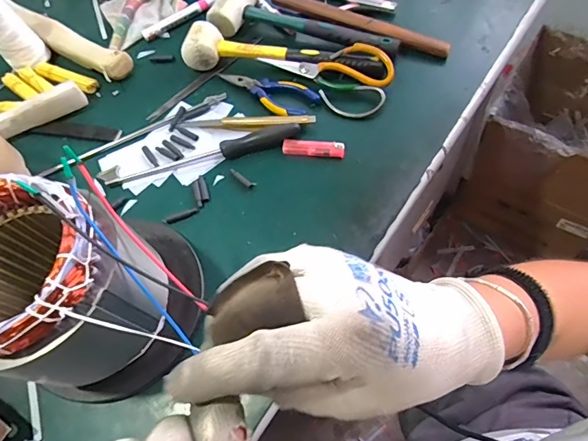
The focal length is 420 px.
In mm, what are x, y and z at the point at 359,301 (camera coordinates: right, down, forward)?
(27, 33, 171)

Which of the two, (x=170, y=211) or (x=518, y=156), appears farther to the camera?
(x=518, y=156)

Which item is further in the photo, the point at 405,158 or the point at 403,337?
the point at 405,158

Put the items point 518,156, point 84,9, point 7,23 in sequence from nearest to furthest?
point 7,23, point 84,9, point 518,156

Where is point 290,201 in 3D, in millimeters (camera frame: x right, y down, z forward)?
(-3, -23, 521)

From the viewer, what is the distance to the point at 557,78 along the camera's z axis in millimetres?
1130

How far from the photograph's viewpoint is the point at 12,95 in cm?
68.3

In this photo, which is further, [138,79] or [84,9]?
[84,9]

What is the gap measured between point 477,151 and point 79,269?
944 millimetres

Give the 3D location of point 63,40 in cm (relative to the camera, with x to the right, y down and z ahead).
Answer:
(-34.6, -27.1, 67.1)

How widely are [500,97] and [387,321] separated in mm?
945

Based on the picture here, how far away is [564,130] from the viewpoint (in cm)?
124.9

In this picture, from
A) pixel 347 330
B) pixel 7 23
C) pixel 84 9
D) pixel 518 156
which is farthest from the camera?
pixel 518 156

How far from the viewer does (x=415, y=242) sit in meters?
1.153

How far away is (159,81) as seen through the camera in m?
0.643

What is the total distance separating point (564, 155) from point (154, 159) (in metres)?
0.832

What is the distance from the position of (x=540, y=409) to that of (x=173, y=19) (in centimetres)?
76.7

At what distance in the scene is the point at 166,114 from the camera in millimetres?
602

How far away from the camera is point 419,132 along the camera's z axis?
550 millimetres

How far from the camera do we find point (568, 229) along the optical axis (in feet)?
3.431

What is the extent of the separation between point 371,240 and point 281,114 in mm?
218

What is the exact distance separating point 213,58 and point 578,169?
793mm

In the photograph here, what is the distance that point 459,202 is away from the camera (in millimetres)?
1201
